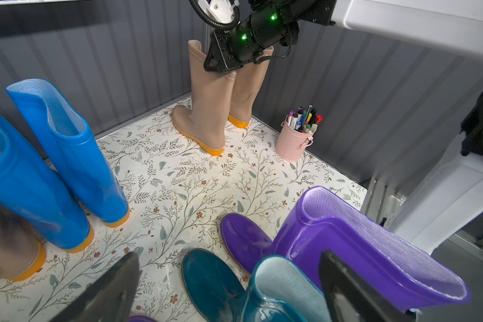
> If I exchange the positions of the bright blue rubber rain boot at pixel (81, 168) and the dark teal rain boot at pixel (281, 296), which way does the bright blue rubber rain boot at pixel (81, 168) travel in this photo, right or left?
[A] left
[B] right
B
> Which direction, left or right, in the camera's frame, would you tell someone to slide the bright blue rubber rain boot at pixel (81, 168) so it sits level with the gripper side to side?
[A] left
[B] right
B
